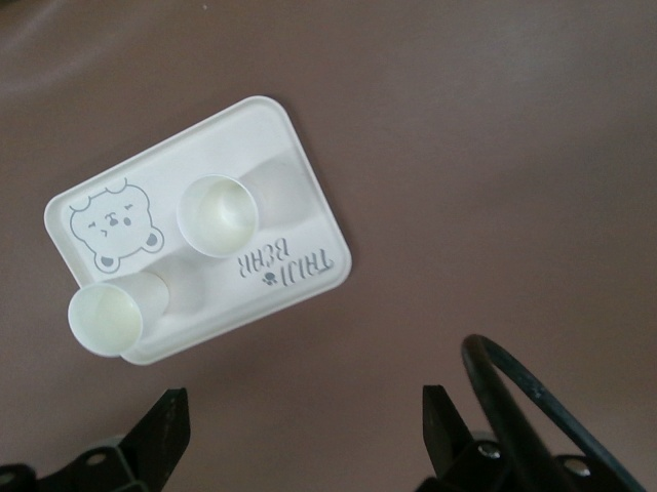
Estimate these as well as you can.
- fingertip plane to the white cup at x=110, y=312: 23 cm
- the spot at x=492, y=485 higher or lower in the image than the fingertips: Lower
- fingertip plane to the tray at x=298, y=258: 28 cm
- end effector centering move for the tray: Left: 2 cm / up: 1 cm
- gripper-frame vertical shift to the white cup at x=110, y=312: Down: 3 cm
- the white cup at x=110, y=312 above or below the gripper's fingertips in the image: Above
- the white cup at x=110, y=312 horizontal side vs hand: Left
